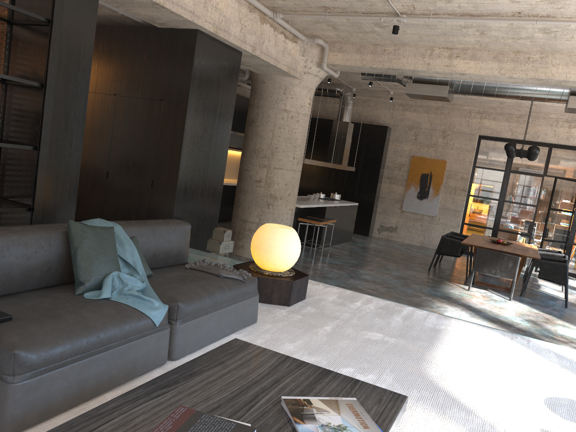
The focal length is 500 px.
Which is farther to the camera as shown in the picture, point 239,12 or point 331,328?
point 239,12

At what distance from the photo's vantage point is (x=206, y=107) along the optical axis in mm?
6102

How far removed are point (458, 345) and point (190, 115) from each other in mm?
3824

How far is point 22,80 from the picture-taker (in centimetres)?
389

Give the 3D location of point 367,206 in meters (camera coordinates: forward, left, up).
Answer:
(13.60, -2.15, 0.27)

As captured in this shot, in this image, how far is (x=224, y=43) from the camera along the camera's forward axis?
620 centimetres

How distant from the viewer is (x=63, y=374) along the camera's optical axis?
2.17 metres

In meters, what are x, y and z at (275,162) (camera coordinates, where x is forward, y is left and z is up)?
(8.19, 0.21, 0.88)

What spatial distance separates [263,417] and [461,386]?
6.09 feet

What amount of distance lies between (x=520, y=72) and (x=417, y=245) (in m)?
7.20

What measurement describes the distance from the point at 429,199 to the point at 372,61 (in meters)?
6.44

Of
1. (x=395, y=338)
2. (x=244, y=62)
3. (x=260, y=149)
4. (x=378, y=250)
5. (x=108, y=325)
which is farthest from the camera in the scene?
(x=378, y=250)

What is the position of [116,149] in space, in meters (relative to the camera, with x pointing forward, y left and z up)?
(6.26, 2.16, 0.83)

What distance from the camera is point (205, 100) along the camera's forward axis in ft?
19.9

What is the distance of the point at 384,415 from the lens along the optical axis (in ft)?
6.54

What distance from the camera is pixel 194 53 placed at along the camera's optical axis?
18.7ft

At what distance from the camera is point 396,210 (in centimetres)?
1367

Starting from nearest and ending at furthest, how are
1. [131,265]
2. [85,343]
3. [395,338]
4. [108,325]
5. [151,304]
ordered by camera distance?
[85,343] → [108,325] → [151,304] → [131,265] → [395,338]

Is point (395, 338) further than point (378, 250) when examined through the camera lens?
No

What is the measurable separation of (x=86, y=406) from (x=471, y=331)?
3.40 meters

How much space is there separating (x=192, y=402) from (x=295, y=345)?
1.67 meters

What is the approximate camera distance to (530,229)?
12.5 meters

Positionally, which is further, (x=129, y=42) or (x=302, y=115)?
(x=302, y=115)
